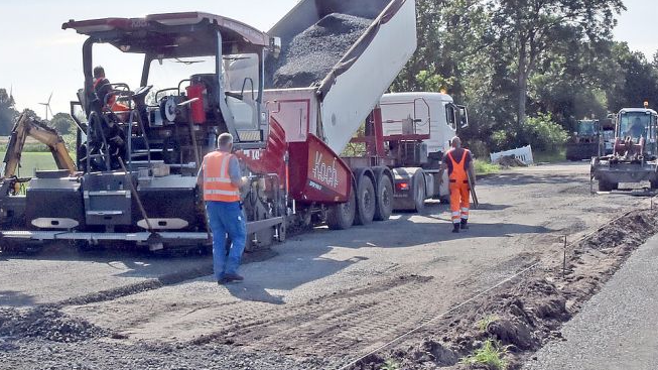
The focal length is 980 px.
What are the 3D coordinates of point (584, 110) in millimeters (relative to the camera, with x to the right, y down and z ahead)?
(16990, -4964, 65787)

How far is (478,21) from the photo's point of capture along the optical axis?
38798 mm

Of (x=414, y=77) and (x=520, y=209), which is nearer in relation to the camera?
(x=520, y=209)

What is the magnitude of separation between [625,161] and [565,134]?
34849mm

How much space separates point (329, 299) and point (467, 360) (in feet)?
9.56

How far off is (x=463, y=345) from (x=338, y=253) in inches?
235

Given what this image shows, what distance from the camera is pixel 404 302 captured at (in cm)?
938

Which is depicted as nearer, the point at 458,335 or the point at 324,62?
the point at 458,335

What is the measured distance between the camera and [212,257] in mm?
12512

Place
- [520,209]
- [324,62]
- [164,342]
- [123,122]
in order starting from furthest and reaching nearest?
[520,209]
[324,62]
[123,122]
[164,342]

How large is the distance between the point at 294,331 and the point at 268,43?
7.03 metres

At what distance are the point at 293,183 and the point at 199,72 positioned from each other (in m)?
2.86

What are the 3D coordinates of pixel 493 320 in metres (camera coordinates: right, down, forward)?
(1.28, 1.06, 7.76)

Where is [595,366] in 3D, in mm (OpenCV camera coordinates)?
(1873, 1277, 7023)

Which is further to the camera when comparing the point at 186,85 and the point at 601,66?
the point at 601,66

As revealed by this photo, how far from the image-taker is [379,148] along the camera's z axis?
19.3 meters

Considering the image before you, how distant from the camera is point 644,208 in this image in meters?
20.9

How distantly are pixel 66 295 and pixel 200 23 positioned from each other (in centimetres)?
458

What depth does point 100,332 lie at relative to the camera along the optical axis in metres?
7.77

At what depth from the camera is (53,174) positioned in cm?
1281

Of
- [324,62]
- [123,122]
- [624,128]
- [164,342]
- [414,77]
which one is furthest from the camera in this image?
[414,77]

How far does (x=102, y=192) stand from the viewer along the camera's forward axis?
12296mm

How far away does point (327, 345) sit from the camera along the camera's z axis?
742 centimetres
